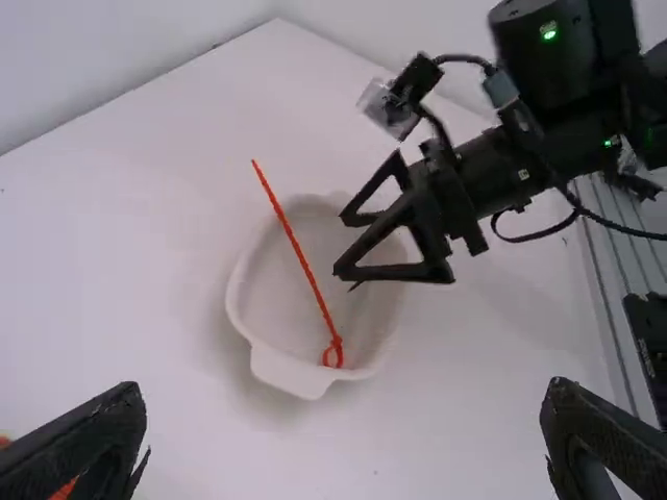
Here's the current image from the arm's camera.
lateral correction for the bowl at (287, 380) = left by 3.9 centimetres
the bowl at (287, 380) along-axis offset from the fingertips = 14.6 centimetres
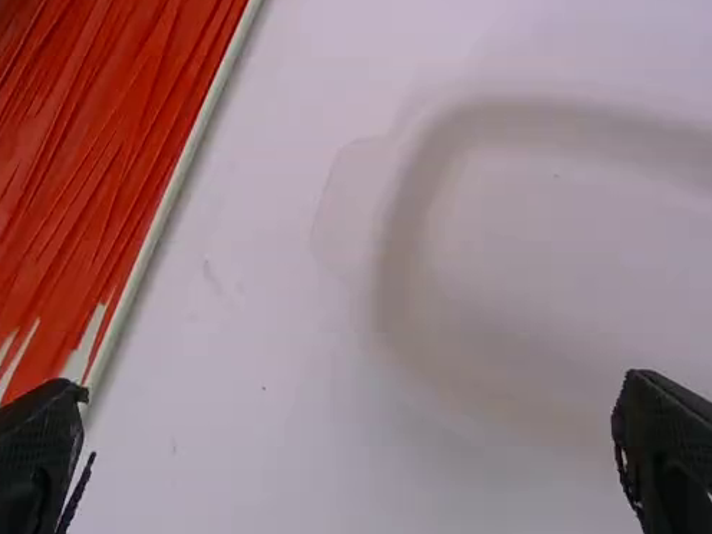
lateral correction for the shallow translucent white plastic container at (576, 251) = right by 10.1 centimetres
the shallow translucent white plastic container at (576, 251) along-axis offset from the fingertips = 14.7 centimetres
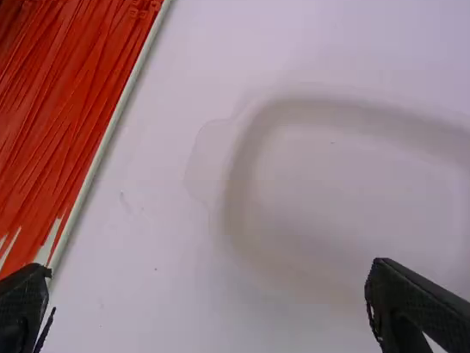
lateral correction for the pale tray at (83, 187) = left by 10.4 centimetres
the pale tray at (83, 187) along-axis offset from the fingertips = 17.1 centimetres
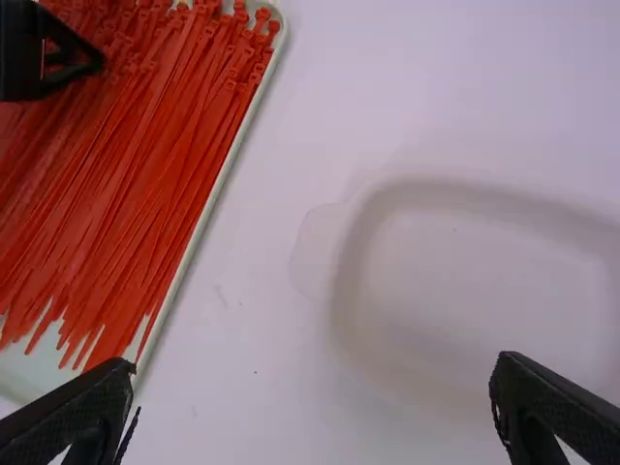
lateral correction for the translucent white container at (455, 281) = right by 9.5 centimetres
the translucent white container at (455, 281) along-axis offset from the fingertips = 14.5 centimetres
